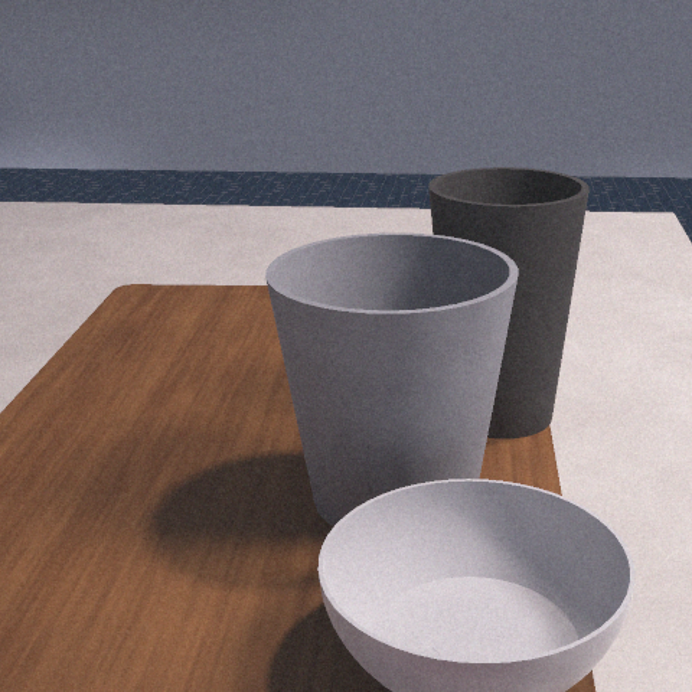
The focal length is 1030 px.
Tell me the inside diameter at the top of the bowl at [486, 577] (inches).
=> 4
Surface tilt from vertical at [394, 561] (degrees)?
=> 32
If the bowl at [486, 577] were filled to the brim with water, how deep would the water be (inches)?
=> 1
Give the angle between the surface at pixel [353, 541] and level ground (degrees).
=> 76
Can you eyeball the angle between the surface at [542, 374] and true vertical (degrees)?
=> 6
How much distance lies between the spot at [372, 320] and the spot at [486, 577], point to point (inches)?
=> 4
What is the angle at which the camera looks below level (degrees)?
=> 23
